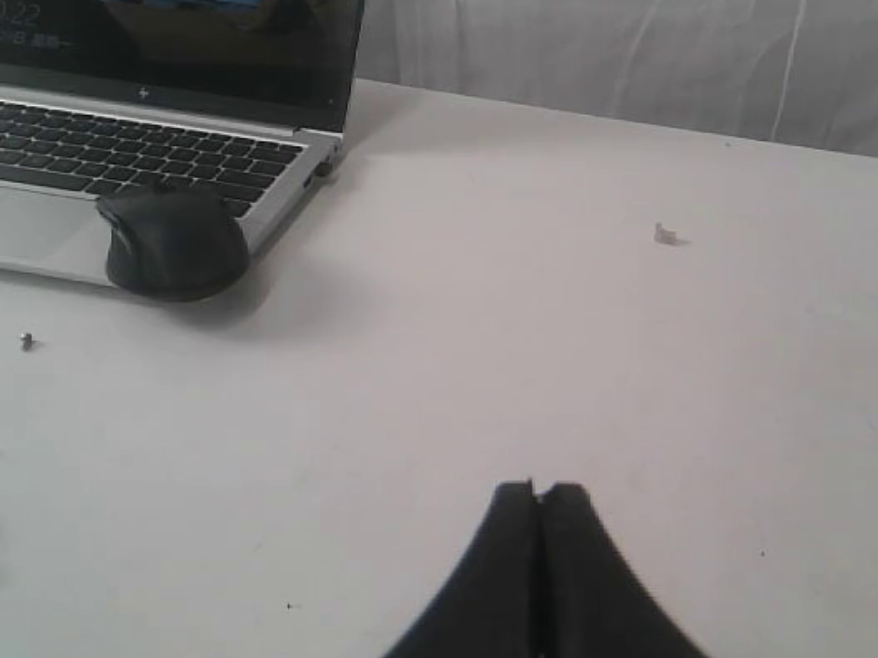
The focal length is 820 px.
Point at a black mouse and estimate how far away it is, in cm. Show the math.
Location: (177, 243)
Opposite edges: (166, 186), (183, 299)
Apparent span = √((183 - 166)² + (299 - 186)²) = 114 px
Actual span ≈ 6.3 cm
Depth = focal length × actual span / apparent span = 820 × 6.3 / 114 = 45.3 cm
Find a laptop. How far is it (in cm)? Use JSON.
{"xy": [165, 95], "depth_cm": 61.5}
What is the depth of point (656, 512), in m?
0.36
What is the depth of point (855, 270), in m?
0.54
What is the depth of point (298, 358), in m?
0.42
